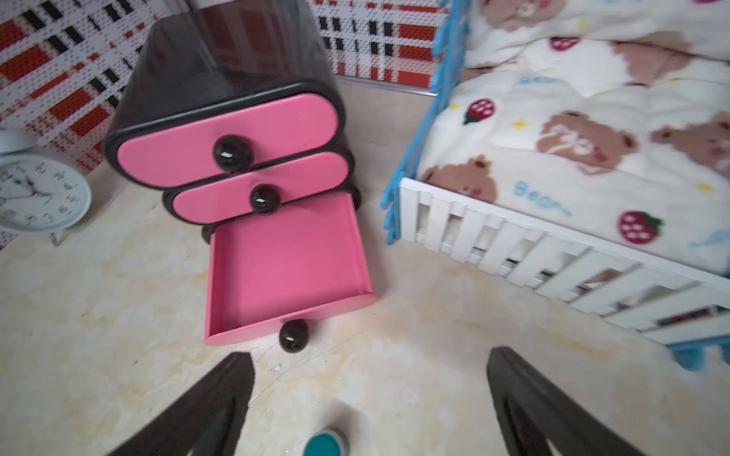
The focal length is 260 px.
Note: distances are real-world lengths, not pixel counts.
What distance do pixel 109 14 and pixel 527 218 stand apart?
76.9 cm

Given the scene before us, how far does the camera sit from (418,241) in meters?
0.319

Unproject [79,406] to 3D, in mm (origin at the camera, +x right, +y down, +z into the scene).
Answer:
(-304, 180, 270)

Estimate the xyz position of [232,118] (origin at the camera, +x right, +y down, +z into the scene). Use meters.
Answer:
(-0.108, -0.079, 0.204)

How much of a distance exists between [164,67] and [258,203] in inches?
5.49

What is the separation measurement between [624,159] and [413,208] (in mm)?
201

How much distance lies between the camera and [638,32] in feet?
0.837

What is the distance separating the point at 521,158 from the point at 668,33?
0.569 feet

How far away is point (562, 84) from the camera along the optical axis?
29.5 cm

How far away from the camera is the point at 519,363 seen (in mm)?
82

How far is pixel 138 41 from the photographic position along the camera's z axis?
1.745 feet

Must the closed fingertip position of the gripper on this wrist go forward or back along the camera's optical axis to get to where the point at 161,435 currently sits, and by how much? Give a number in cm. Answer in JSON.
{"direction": "back", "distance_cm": 3.6}

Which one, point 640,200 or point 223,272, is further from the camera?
point 223,272

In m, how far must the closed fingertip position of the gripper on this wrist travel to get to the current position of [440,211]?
0.180

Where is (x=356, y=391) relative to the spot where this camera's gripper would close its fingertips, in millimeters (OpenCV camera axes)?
(-11, 103, 157)

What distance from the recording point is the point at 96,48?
0.479m

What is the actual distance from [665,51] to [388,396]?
0.433 m

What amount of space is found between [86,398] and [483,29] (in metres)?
0.585

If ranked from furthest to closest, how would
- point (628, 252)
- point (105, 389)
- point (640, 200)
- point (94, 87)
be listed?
point (94, 87) → point (105, 389) → point (640, 200) → point (628, 252)

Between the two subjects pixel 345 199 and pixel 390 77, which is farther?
pixel 390 77

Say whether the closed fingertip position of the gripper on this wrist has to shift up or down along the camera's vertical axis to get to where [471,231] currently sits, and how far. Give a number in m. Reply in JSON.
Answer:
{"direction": "up", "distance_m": 0.044}

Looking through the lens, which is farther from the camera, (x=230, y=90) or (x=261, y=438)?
(x=261, y=438)

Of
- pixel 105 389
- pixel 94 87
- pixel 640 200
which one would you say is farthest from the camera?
pixel 94 87

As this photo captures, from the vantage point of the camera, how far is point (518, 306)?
27.5 cm

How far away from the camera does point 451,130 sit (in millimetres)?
299

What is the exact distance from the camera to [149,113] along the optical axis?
0.651 feet

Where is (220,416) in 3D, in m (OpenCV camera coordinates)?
(-0.047, 0.057, 0.081)
